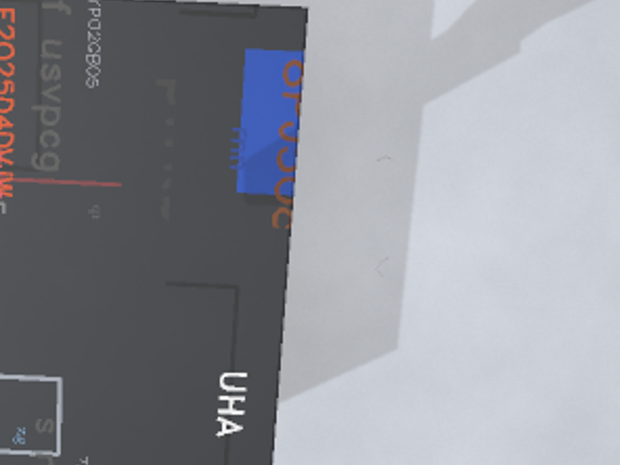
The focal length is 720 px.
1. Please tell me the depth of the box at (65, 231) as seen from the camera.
178 mm
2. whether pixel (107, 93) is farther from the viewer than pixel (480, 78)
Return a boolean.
False
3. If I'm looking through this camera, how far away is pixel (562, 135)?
261 mm
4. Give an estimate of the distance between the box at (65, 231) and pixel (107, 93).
37 mm
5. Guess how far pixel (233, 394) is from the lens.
191 mm
